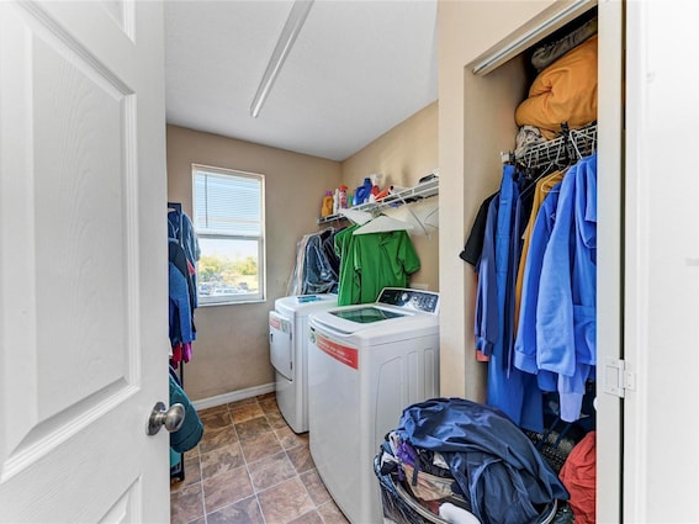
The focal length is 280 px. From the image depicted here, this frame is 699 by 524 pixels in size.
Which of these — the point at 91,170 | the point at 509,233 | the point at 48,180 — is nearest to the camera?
the point at 48,180

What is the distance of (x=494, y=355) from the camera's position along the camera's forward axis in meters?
1.23

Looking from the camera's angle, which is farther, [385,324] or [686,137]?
[385,324]

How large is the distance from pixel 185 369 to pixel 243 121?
2301mm

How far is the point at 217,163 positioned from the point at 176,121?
0.45 metres

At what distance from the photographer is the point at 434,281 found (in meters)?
2.25

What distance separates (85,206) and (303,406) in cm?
220

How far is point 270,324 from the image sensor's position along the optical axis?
2.67 metres

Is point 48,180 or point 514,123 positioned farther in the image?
point 514,123

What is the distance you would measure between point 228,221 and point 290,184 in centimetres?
77

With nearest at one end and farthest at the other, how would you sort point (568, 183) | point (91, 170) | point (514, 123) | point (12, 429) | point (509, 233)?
1. point (12, 429)
2. point (91, 170)
3. point (568, 183)
4. point (509, 233)
5. point (514, 123)

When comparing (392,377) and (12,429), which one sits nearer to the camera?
(12,429)

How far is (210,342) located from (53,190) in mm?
2599

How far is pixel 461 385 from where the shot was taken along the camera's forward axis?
4.34 ft

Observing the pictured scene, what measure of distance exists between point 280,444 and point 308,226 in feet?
6.89

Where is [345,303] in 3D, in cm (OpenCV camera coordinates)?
(-4, 33, 223)

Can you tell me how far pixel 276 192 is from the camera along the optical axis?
3.00m

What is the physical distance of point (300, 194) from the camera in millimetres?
3147

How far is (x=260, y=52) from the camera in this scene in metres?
1.63

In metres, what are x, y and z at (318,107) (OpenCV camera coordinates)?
(-0.25, -1.22, 2.24)

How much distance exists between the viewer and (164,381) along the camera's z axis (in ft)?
2.24

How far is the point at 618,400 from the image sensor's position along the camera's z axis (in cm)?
71

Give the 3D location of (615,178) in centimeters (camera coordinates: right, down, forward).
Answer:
(64, -20, 72)
